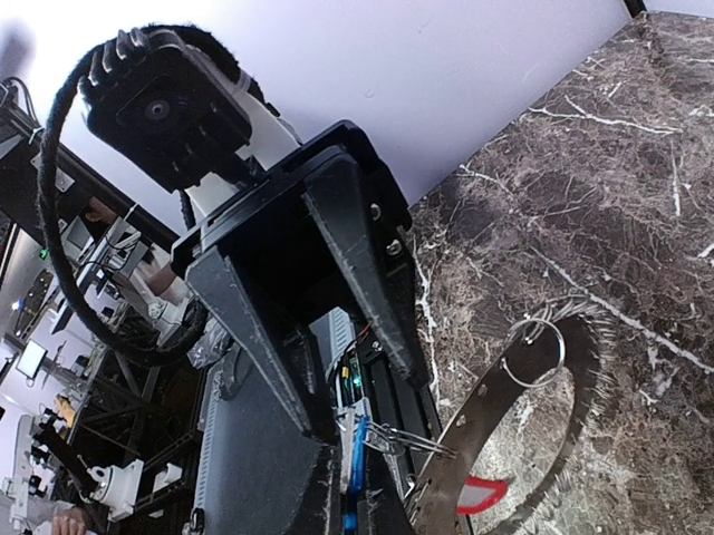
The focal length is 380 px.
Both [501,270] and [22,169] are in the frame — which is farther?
[22,169]

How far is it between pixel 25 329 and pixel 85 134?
3327 millimetres

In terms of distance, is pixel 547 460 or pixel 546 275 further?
pixel 546 275

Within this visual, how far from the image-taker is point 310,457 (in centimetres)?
45.0

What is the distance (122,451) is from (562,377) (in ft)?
11.316

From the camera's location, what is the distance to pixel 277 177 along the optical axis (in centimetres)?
14.8

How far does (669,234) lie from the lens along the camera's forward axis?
27.3 centimetres

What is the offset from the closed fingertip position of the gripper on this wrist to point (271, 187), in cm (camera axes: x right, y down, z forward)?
(-3.0, -8.3, 5.2)

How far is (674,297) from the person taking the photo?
9.58 inches

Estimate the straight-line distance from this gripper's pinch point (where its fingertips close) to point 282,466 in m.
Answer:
0.451

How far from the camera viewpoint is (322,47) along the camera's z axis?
0.537 meters

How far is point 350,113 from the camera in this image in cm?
60.0

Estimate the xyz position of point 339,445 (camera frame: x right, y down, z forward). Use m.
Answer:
(-0.002, 0.045, 0.090)

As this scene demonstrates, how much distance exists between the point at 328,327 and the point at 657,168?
1.686 feet

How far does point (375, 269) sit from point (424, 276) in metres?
0.411

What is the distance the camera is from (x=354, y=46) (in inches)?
21.29

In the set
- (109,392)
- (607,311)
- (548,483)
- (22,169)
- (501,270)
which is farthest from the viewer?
(109,392)

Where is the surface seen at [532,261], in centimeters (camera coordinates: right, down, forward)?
(20.7, -0.8, 39.1)

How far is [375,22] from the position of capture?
0.522 metres

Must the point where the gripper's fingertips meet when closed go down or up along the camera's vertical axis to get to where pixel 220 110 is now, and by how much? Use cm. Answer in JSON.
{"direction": "up", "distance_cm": 10.0}

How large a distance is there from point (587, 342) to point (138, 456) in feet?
11.050

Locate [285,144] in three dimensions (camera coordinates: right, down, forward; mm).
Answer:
(-26, -53, 155)

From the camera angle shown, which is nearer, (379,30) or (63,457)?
(379,30)

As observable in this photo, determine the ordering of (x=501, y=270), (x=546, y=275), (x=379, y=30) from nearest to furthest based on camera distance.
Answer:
1. (x=546, y=275)
2. (x=501, y=270)
3. (x=379, y=30)

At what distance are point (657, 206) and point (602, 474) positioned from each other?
0.867ft

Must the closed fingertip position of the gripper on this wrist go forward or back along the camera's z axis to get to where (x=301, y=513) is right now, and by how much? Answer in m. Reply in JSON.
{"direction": "back", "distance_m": 0.031}

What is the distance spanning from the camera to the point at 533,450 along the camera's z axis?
0.269 m
